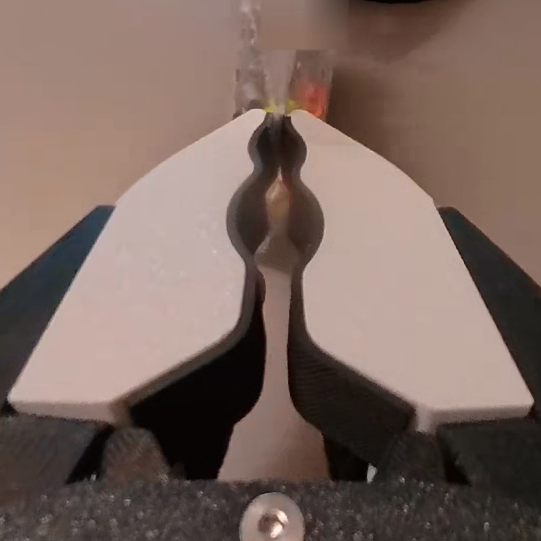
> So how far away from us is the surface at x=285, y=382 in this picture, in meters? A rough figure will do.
About 0.19m.
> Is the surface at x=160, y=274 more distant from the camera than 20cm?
No.
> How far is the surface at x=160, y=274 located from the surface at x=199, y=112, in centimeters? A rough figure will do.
About 17cm.
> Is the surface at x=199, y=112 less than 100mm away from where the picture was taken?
No.
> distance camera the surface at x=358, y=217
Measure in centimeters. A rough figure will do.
About 9cm.
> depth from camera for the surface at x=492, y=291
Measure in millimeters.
About 81mm.
